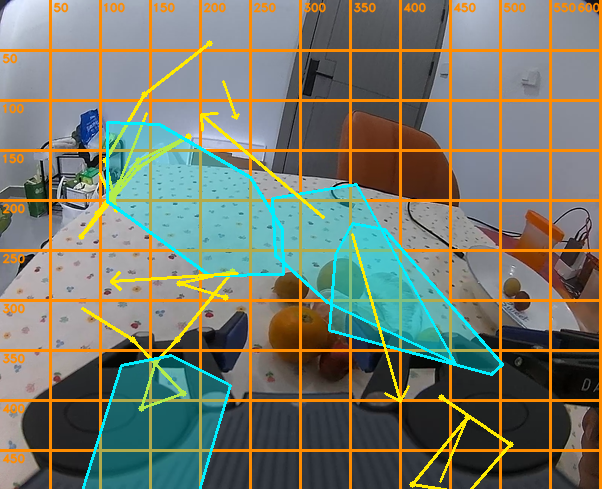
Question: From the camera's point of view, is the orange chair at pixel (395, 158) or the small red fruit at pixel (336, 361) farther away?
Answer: The orange chair

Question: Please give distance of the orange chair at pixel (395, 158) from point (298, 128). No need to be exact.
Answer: 1017 mm

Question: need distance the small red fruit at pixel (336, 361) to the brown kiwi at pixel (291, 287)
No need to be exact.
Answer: 75 mm

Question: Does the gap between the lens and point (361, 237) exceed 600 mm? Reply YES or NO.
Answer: NO

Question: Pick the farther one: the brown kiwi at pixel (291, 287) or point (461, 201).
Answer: Point (461, 201)

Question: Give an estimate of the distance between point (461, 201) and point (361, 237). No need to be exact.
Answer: 1177 mm

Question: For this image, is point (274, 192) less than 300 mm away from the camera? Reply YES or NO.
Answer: NO

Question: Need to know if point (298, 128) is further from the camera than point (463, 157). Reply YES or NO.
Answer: YES

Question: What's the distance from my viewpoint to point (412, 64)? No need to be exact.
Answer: 1383 mm

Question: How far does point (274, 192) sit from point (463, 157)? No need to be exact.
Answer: 1253 mm

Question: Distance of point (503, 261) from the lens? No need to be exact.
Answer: 341 mm

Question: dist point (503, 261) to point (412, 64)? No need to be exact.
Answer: 1646 mm

